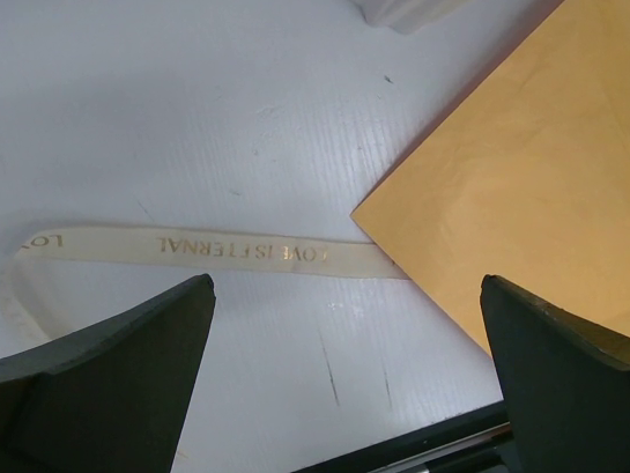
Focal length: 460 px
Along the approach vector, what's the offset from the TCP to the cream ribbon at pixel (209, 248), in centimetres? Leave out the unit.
10.3
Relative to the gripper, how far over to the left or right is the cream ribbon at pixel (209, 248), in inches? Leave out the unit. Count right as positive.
-3.6
